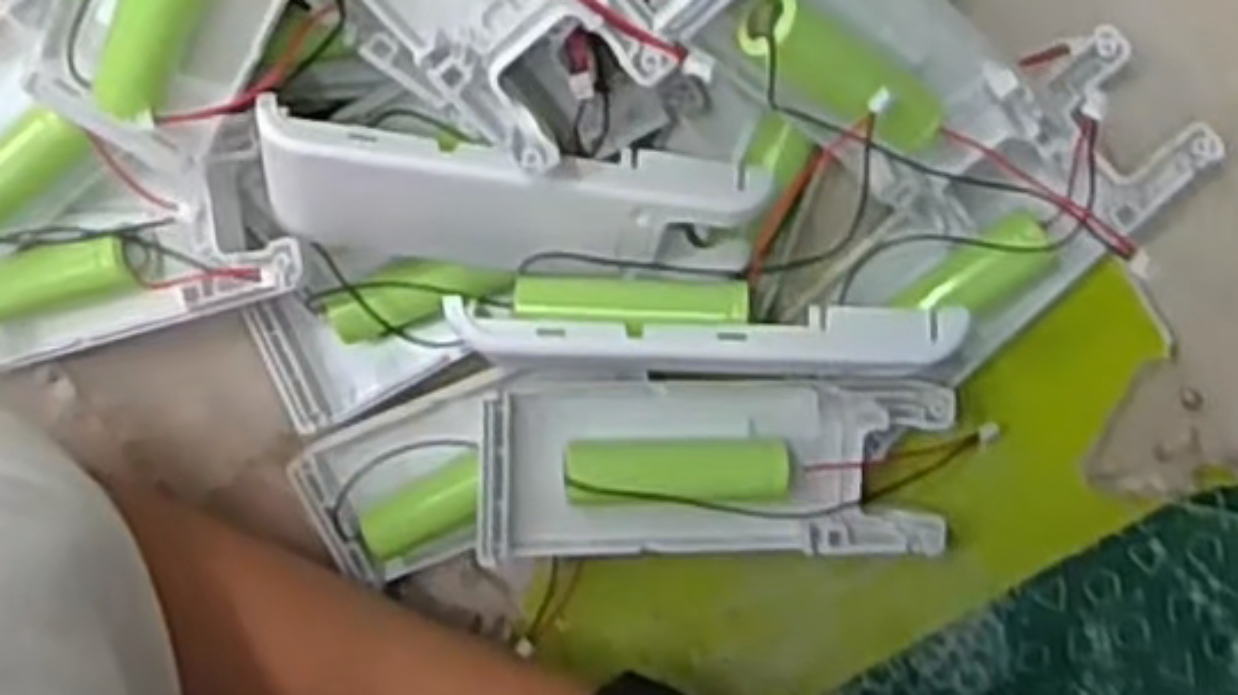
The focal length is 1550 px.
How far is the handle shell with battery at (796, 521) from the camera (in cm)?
34.1
